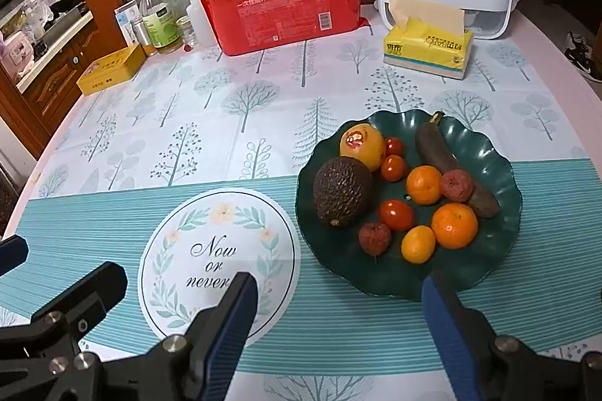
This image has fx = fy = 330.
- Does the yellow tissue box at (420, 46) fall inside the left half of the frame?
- No.
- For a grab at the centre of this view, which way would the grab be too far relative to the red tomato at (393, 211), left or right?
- Left.
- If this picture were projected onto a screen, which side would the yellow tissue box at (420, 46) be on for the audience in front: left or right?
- Right.
